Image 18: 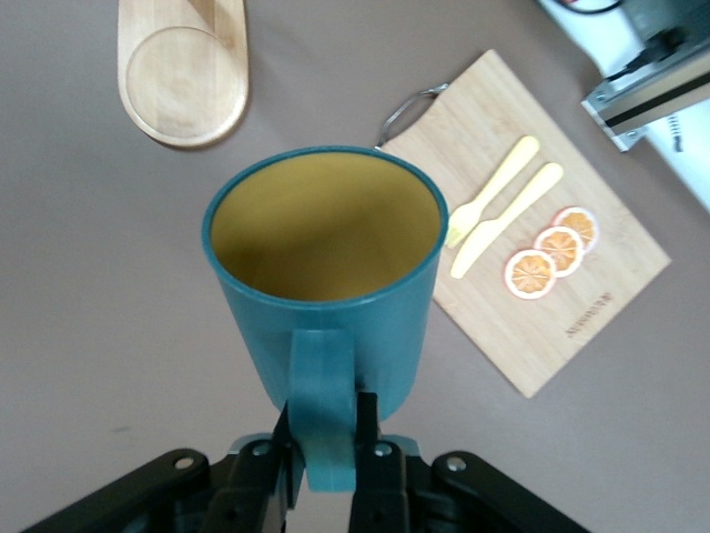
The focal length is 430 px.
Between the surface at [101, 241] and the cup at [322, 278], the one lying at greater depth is the surface at [101, 241].
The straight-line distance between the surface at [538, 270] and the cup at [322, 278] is 0.353 m.
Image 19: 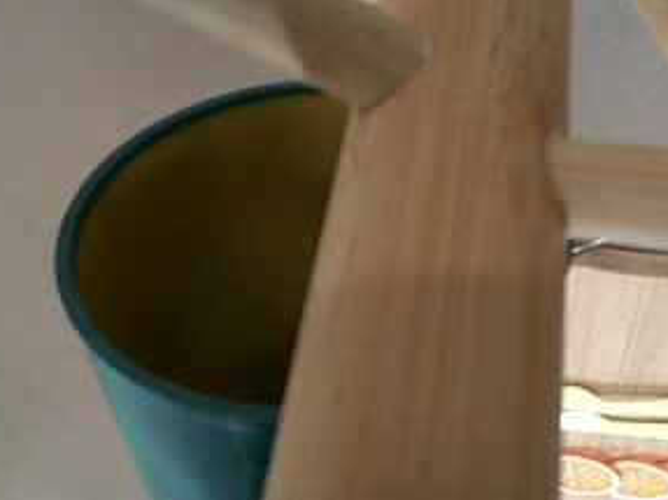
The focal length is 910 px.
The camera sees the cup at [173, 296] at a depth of 0.181 m.
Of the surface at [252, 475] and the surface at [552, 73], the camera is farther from the surface at [252, 475].
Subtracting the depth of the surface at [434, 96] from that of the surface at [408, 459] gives -0.025 m.
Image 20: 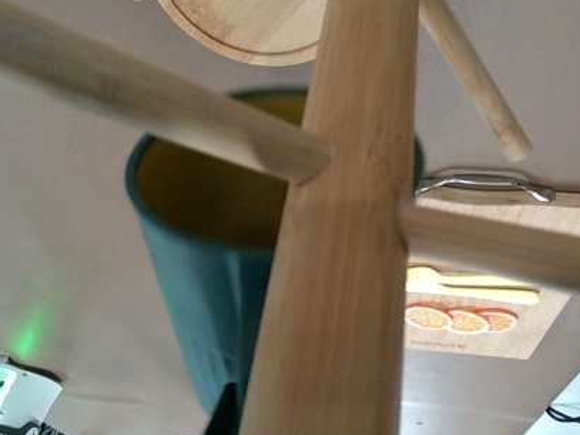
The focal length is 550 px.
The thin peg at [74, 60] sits 0.071 m from the camera.
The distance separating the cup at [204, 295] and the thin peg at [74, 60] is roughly 0.073 m.
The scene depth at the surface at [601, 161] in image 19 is 0.084 m.
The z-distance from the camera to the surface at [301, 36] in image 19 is 0.085 m.
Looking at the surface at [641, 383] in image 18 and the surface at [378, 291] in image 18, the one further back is the surface at [641, 383] in image 18.
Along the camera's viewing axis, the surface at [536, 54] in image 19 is 0.095 m out.
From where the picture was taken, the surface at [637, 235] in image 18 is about 0.502 m away.
